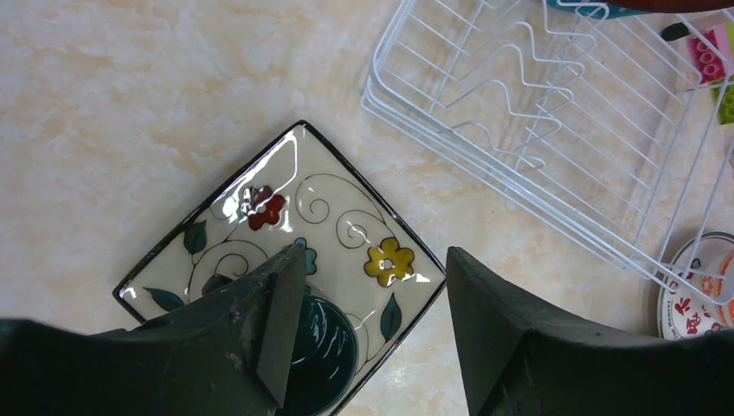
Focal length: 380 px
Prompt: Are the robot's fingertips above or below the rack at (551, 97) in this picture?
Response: Below.

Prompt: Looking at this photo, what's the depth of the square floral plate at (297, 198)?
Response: 33.6 cm.

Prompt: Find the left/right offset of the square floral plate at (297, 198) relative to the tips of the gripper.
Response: Left: 6.8 cm.

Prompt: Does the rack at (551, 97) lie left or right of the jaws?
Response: Right.

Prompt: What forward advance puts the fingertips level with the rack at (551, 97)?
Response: 29.6 cm.

